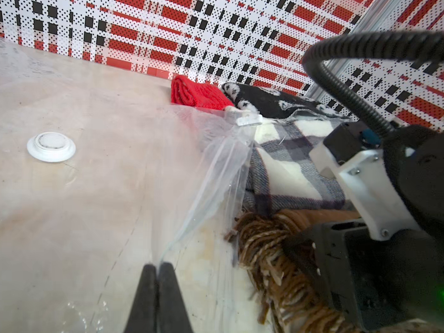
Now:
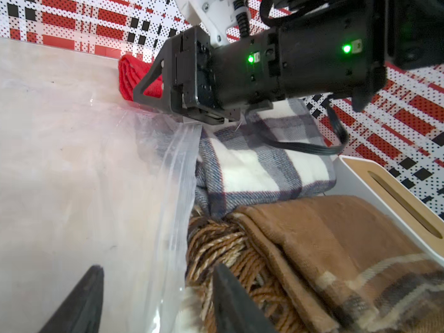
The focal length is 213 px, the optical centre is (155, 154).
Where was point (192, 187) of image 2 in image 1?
[241, 187]
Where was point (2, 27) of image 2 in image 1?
[77, 50]
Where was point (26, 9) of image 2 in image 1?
[98, 37]
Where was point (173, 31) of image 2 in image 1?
[217, 56]
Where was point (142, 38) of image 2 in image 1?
[188, 61]
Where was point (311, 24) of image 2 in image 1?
moved
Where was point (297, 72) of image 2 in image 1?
moved
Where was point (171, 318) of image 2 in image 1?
[226, 288]
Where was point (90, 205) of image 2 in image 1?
[156, 192]
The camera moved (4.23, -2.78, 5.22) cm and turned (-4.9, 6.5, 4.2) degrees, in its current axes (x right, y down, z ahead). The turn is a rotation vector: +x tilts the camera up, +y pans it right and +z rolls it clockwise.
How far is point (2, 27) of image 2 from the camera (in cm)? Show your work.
Same point in image 1: (77, 50)
Lens distortion: small, but non-square pixels can throw off triangulation
Estimated depth ~ 44.5 cm
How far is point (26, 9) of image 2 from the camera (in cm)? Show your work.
Same point in image 1: (98, 37)
Lens distortion: small, but non-square pixels can throw off triangulation
Estimated depth ~ 44.0 cm
